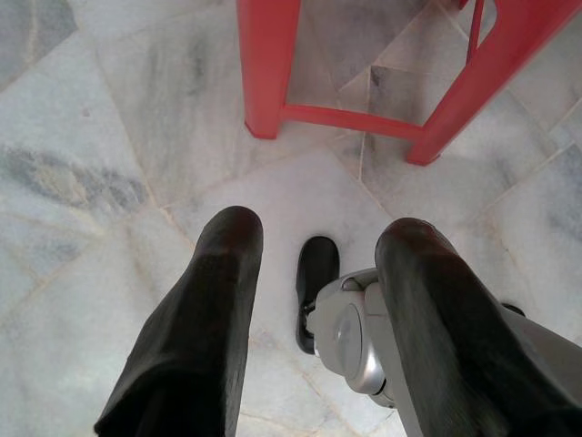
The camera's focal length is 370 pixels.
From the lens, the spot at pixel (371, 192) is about 25.6 in away.
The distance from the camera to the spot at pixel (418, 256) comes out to 3.2 in.
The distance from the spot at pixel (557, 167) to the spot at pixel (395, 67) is 13.5 in.
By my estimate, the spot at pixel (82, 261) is 25.6 in from the camera.
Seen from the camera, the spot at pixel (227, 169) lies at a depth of 25.6 in.
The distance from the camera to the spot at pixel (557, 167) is 26.0 in.
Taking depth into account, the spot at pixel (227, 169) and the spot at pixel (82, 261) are 11.8 in apart.
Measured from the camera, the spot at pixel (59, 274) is 25.6 in away.
